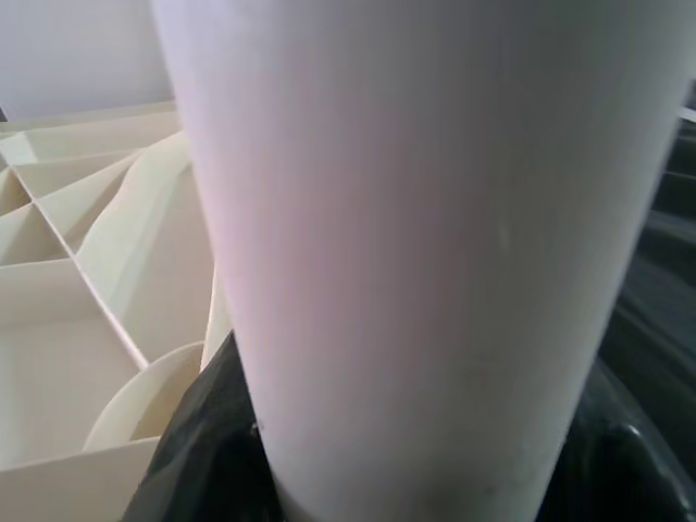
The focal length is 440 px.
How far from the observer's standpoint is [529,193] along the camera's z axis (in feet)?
0.150

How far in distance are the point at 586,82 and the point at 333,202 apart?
2.8 centimetres

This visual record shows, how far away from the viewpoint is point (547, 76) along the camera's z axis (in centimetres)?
4.1

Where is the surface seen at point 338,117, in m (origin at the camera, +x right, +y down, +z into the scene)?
(-0.001, -0.014, 0.043)

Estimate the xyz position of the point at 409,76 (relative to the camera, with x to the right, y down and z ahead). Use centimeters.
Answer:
(0.6, -1.7, 4.1)

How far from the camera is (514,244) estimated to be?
4.8 centimetres

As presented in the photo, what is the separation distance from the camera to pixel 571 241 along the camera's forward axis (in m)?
0.051

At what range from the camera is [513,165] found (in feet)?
0.145

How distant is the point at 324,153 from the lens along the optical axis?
4.5 centimetres

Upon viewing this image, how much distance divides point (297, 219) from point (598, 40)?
0.113ft

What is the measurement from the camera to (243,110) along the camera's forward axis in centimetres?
4.7

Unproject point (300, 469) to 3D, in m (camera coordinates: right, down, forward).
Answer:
(-0.006, 0.028, 0.057)

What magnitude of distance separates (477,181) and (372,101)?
1.3 centimetres

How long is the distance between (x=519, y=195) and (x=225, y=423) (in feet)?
0.152

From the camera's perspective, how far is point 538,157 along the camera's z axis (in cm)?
4.4

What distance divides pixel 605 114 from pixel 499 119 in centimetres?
1.2

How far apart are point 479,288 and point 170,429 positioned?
0.149 feet

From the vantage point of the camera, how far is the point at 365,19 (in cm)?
3.9
